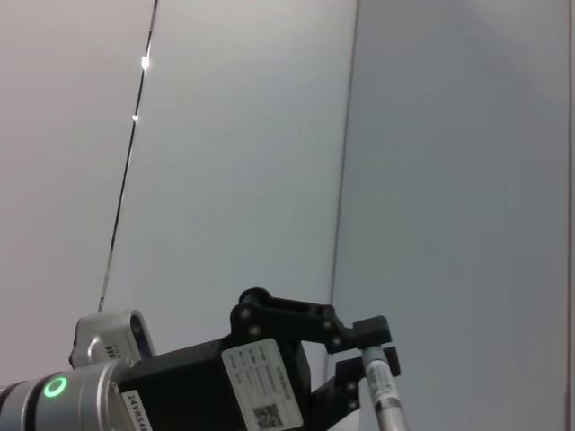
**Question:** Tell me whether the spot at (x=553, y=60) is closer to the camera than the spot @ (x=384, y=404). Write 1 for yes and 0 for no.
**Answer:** 0

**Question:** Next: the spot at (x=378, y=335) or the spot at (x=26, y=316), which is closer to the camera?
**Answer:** the spot at (x=378, y=335)

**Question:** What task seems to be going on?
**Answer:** A robot seems to be holding or moving a slim, pale tube-like object.

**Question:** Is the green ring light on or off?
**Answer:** It's on.

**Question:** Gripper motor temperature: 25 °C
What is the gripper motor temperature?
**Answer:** The gripper motor temperature is 25 °C.

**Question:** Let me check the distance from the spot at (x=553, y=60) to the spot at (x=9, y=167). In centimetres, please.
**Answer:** ~69.2 centimeters

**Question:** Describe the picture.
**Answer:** A black robot gripper with a printed label and a glowing green ring holds a slim, pale object in front of large, plain pale panels.

